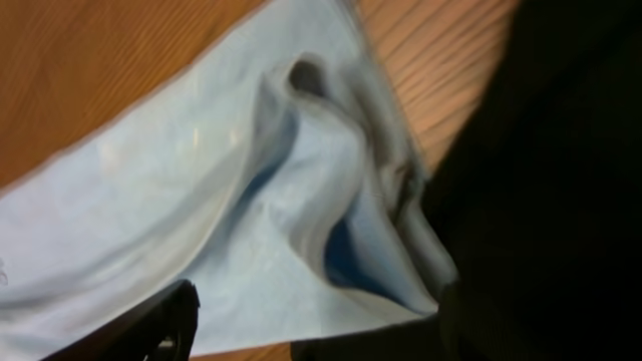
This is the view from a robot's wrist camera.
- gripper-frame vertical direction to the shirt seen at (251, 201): down
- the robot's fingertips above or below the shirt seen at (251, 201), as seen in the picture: below
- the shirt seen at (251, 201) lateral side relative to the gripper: left
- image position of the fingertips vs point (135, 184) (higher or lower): lower
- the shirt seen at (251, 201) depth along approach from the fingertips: 11.3 centimetres
